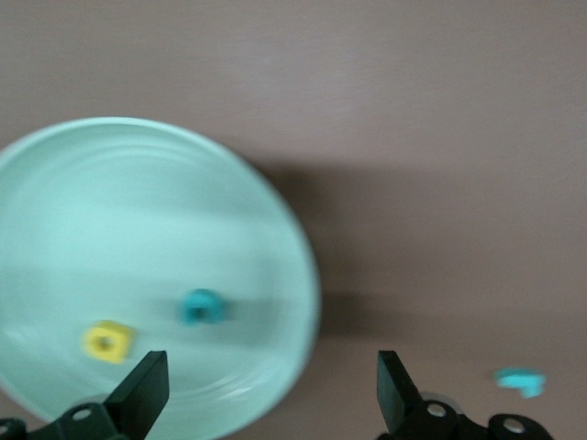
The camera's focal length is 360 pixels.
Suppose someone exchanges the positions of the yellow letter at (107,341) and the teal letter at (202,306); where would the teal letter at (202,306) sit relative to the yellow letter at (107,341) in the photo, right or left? Left
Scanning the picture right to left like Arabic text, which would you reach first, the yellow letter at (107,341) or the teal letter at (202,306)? The teal letter
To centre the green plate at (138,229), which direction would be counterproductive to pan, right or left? Right
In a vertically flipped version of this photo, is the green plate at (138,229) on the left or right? Left
